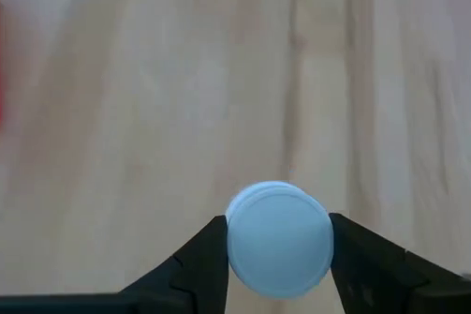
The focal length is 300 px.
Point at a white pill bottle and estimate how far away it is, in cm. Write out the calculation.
Location: (279, 238)
Endpoints: (276, 181), (284, 298)
Size in pixels = √((284 − 276)² + (298 − 181)²) = 117 px
Actual size ≈ 3.7 cm
Depth = focal length × actual size / size in pixels = 300 × 3.7 / 117 = 9.5 cm
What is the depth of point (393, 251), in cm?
7.3
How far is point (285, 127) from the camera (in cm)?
22.3
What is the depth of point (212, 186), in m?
0.208
